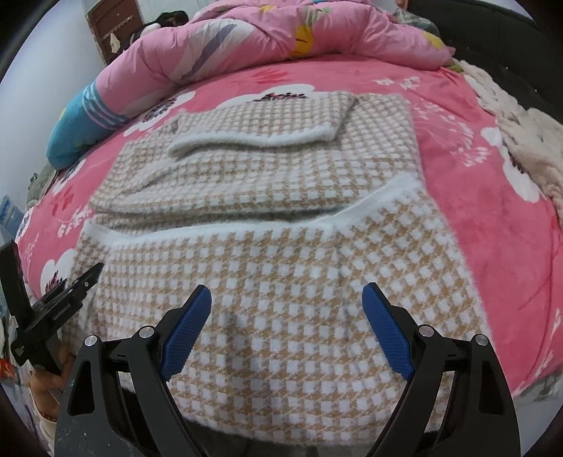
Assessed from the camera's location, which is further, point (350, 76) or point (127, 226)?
point (350, 76)

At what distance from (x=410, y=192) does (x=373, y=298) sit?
0.092m

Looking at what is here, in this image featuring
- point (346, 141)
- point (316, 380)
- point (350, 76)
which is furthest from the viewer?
point (350, 76)

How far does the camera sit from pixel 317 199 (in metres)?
0.163

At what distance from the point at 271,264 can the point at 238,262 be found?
0.078 ft

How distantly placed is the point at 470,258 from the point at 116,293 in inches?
13.34

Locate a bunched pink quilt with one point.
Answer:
(246, 39)

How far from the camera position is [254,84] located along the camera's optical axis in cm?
42.5

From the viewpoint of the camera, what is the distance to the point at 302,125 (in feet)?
0.706

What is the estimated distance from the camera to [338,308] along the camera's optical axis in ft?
0.445

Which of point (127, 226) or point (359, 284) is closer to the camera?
point (359, 284)

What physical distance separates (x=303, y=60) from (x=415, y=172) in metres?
0.572

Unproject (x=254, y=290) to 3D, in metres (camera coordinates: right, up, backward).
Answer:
(-0.023, -0.040, -0.141)

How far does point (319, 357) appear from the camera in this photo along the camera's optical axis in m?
0.121

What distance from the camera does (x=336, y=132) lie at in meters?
0.200

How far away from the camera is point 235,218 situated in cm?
17.4

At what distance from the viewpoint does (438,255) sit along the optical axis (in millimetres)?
122

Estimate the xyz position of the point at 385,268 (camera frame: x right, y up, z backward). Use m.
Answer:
(0.067, -0.026, -0.137)
